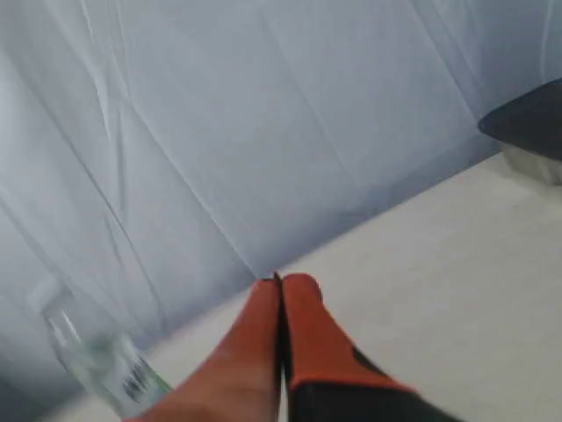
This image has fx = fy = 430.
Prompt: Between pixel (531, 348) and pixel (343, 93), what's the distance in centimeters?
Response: 43.1

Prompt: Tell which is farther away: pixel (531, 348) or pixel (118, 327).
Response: pixel (118, 327)

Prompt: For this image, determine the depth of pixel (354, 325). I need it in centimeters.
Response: 50.0

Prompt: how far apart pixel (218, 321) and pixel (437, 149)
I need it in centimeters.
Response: 44.2

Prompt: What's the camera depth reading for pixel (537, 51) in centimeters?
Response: 64.5

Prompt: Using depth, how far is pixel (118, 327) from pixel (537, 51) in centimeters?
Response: 83.0

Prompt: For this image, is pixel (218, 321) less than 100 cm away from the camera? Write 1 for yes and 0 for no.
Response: 1

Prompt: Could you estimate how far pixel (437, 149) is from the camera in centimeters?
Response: 69.2

